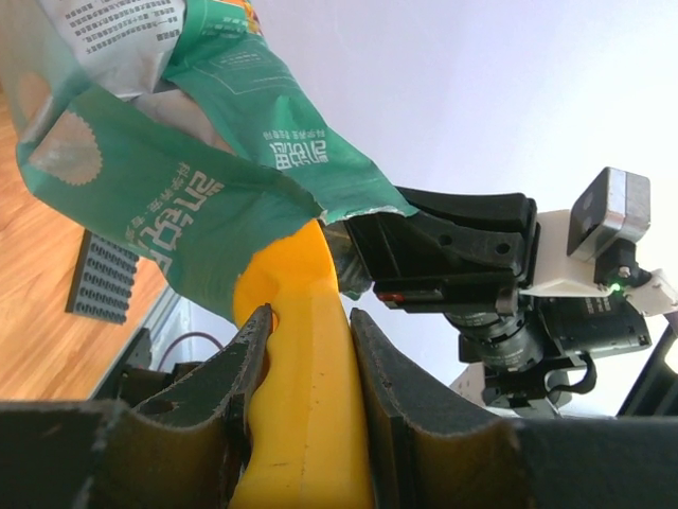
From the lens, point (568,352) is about 13.3 inches away.
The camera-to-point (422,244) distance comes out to 11.3 inches.
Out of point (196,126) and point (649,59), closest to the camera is point (196,126).
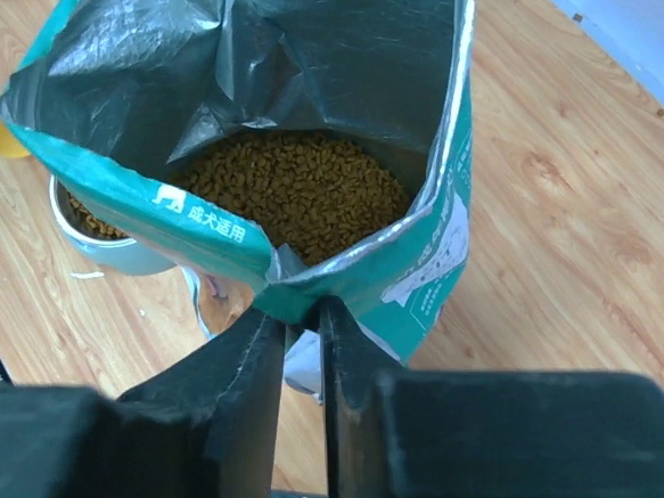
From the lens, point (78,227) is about 18.2 inches away.
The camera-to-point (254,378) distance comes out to 3.6 inches.
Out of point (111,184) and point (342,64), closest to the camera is point (111,184).
